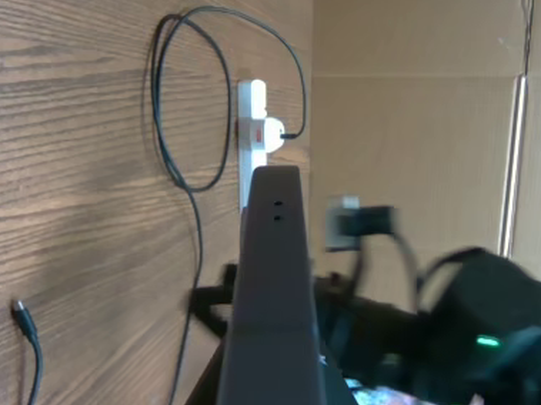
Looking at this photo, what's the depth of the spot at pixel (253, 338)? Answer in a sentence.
Measured from the camera, the spot at pixel (253, 338) is 7.7 cm away.

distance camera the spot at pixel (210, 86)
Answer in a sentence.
The spot at pixel (210, 86) lies at roughly 61.0 cm from the camera.

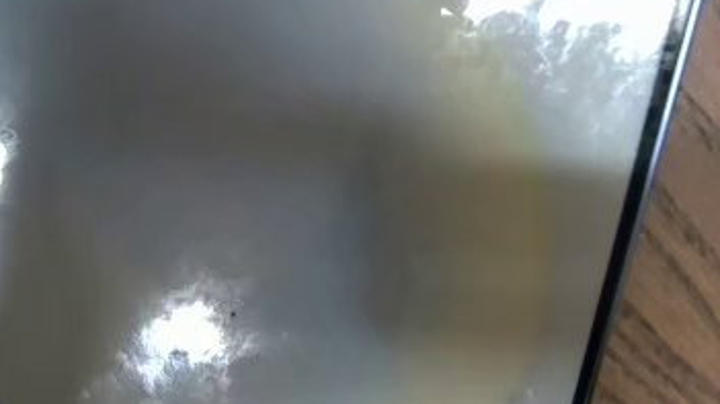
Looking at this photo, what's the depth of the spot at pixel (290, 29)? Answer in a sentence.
Measured from the camera, the spot at pixel (290, 29) is 6.4 cm away.

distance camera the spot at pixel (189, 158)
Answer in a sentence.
The spot at pixel (189, 158) lies at roughly 6.8 cm from the camera.

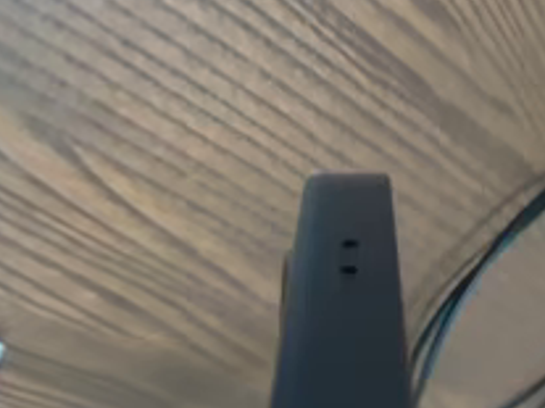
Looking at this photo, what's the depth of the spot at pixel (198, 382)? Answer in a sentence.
Measured from the camera, the spot at pixel (198, 382) is 37.3 cm away.

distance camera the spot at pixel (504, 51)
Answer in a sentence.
The spot at pixel (504, 51) lies at roughly 33.5 cm from the camera.

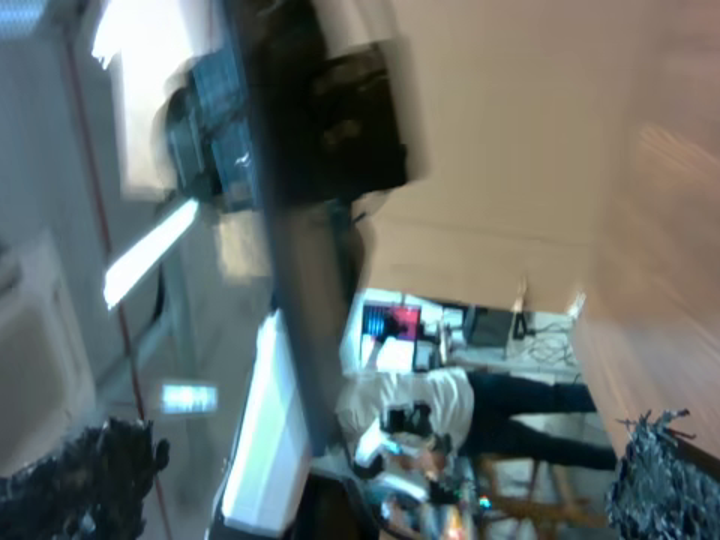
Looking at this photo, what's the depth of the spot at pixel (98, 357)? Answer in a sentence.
Measured from the camera, the spot at pixel (98, 357) is 349.4 cm away.

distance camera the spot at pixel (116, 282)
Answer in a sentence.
The spot at pixel (116, 282) lies at roughly 358.3 cm from the camera.

